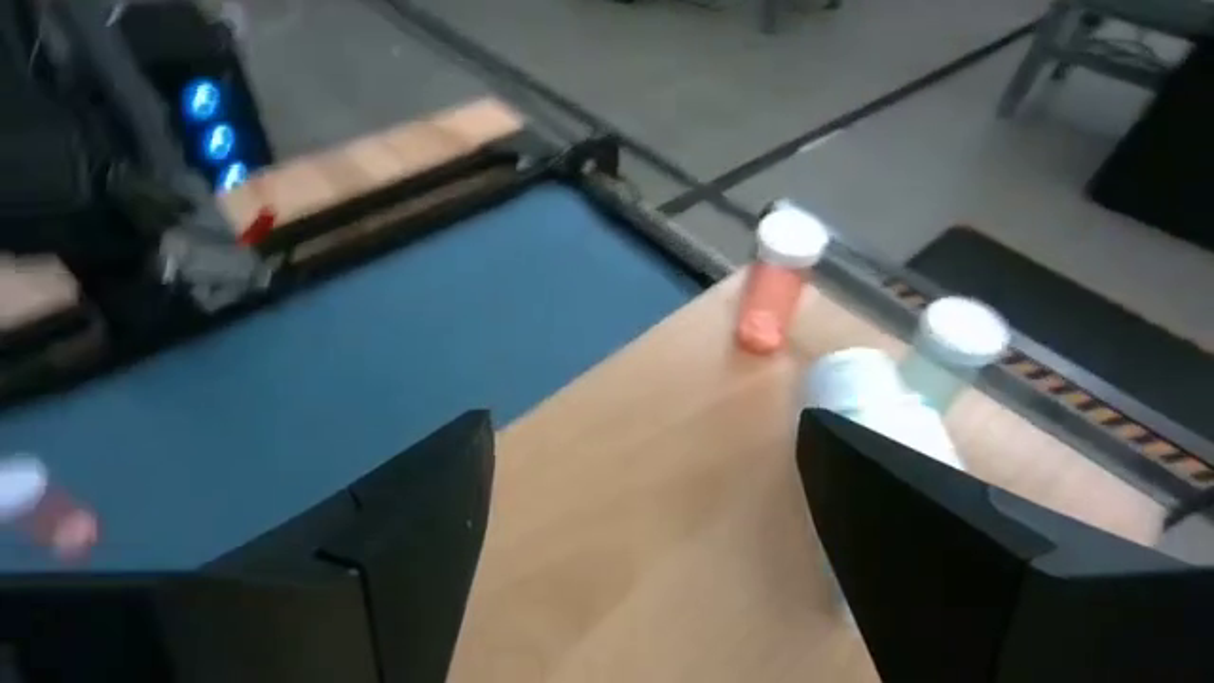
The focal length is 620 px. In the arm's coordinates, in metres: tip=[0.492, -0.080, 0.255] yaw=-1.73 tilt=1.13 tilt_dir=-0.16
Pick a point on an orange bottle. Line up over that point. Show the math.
Orange bottle: at (771, 302)
Spot straight below the gripper: (632, 651)
Gap right in the image ≈ 0.059 m
Gap up in the image ≈ 0.125 m
Image right, in the arm's axes = (cos(yaw), sin(yaw)) = (cos(-1.73), sin(-1.73)) = (-0.159, -0.987)
Image up, in the arm's axes = (-sin(yaw), cos(yaw)) = (0.987, -0.159)
Move = gap right · image right + gap up · image up = 0.059 · (-0.159, -0.987) + 0.125 · (0.987, -0.159) = (0.114, -0.078) m
Target = tip + move = (0.492, -0.080) + (0.114, -0.078) = (0.606, -0.158) m
Distance to move = √(0.114² + (-0.078)²) = 0.138 m
Already lined up (within 0.02 m)? 0.138 ≥ 0.02, so no
